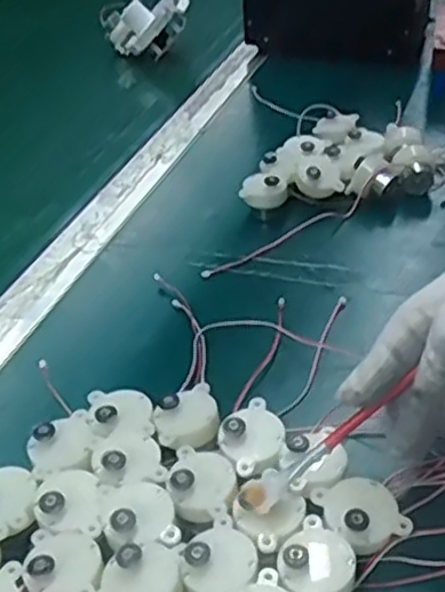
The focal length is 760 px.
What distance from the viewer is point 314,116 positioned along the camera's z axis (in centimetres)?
64.6

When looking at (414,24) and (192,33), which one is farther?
(192,33)

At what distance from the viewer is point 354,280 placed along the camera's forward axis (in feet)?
1.64

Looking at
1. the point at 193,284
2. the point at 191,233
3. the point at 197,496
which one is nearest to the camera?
the point at 197,496

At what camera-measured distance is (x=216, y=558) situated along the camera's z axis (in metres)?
0.31

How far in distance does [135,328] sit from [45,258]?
0.12 metres

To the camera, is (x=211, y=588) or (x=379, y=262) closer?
(x=211, y=588)

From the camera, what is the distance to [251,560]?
0.31 meters

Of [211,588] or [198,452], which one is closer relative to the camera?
[211,588]

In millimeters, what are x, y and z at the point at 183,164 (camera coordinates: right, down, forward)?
(-31, -109, 653)

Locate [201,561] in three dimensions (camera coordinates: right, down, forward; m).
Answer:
(-0.009, 0.110, 0.307)

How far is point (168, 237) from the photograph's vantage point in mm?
562

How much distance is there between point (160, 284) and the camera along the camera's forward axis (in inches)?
20.28

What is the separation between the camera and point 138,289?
20.27 inches

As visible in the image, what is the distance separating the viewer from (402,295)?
48.4cm

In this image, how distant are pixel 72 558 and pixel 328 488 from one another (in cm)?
11.4

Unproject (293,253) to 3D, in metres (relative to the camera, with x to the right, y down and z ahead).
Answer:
(0.049, -0.029, 0.529)

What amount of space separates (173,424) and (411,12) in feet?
1.82

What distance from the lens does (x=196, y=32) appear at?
7.662 ft

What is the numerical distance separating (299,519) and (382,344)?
3.37 inches

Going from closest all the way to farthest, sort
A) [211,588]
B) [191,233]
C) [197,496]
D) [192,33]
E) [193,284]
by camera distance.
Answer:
[211,588], [197,496], [193,284], [191,233], [192,33]

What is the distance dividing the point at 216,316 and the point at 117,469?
146 millimetres

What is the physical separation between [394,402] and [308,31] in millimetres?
583
